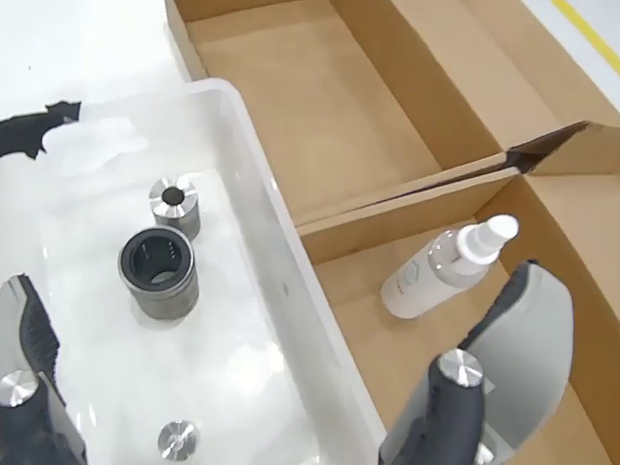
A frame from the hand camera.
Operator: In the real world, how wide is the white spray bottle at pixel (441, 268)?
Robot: 40 mm
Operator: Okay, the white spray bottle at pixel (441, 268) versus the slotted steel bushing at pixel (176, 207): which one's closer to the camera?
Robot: The white spray bottle
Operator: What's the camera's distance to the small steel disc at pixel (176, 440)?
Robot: 253 mm
